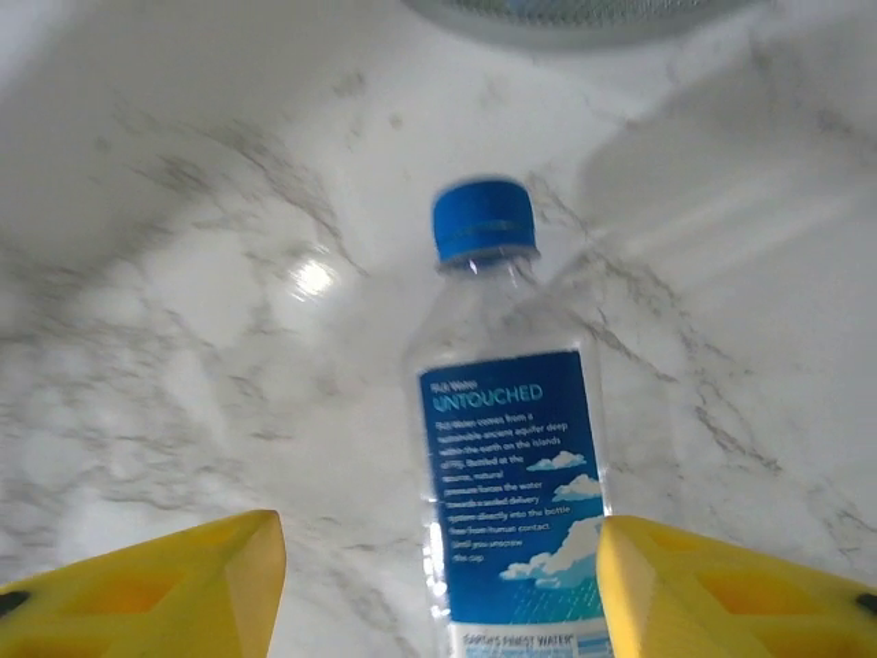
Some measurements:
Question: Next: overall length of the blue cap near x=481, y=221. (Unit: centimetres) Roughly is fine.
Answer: 3 centimetres

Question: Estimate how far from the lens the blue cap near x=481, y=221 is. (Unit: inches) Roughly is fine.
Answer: 6 inches

